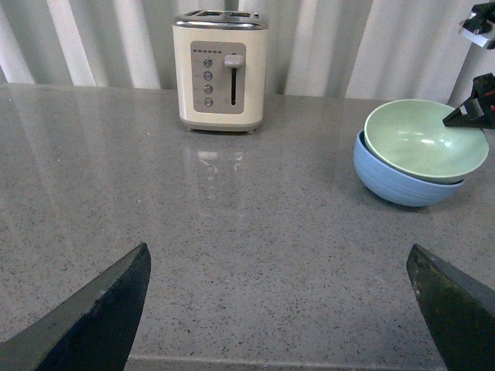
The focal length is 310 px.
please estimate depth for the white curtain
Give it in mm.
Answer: About 720 millimeters
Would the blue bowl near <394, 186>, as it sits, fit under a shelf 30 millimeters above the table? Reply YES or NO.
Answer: NO
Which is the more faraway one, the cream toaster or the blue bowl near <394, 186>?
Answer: The cream toaster
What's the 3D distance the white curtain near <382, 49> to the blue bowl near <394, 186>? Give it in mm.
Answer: About 524 millimeters
